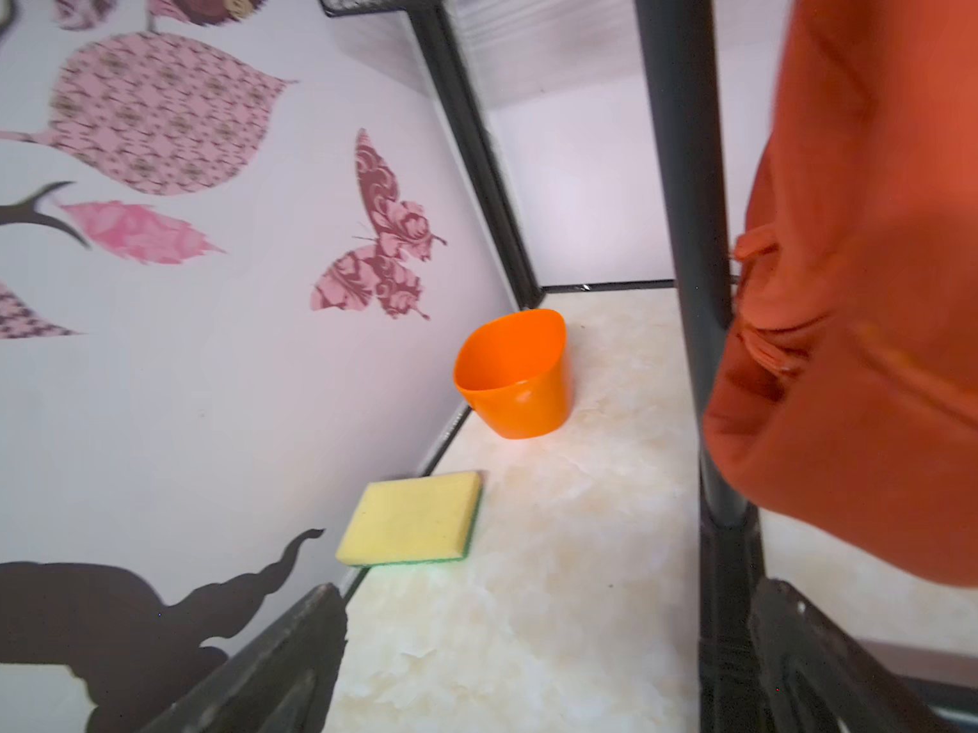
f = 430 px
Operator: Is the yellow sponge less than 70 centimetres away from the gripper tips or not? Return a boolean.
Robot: true
